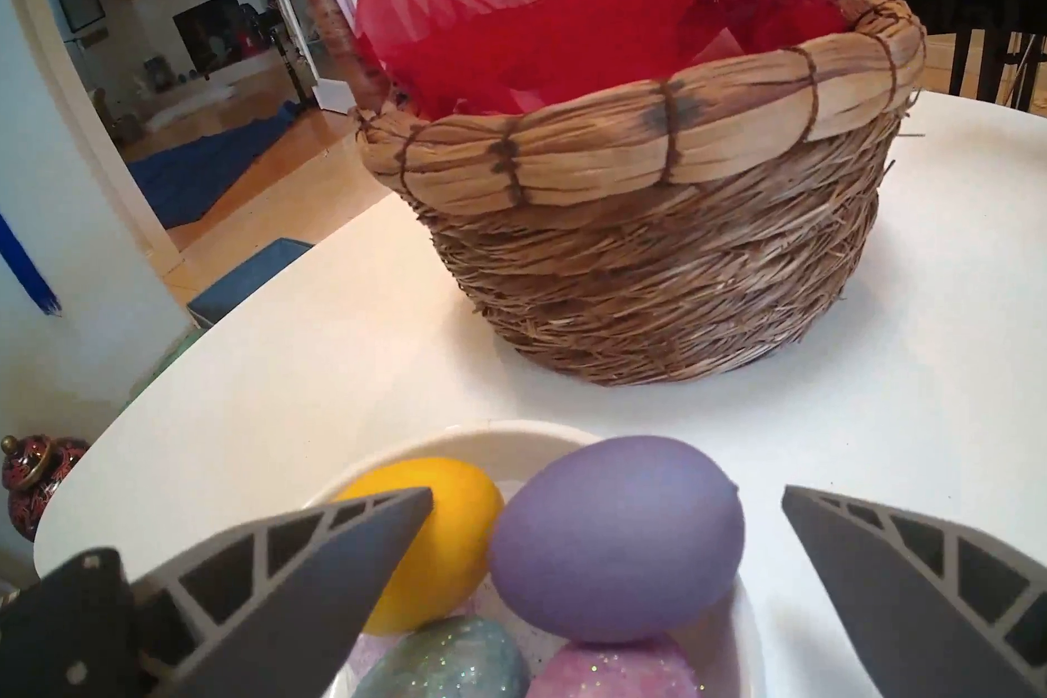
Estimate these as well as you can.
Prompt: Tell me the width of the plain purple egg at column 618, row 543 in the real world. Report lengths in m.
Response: about 0.052 metres

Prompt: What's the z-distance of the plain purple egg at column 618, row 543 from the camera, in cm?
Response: about 9.6 centimetres

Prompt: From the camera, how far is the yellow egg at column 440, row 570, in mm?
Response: about 121 millimetres

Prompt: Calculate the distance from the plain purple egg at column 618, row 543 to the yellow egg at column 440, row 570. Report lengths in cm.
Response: about 5.0 centimetres

